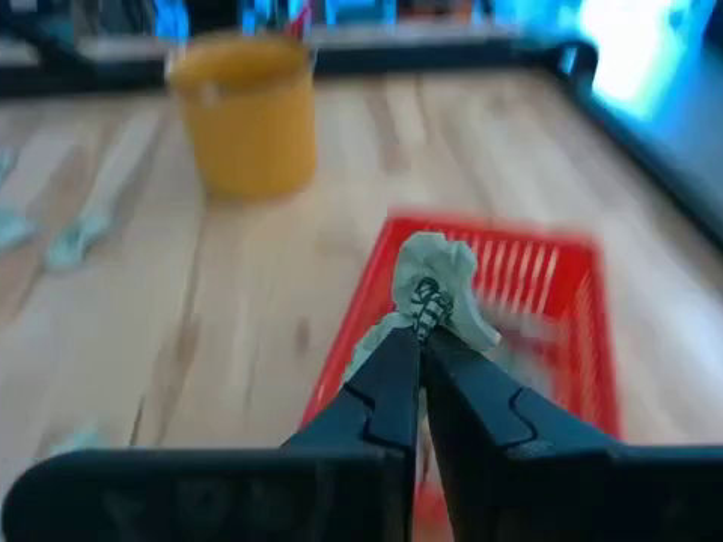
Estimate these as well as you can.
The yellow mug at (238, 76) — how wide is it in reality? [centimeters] around 9.4 cm
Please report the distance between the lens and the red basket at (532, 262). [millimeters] around 267 mm
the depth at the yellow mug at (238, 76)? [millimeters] around 386 mm
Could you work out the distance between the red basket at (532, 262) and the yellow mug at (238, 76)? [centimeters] around 27.2 cm
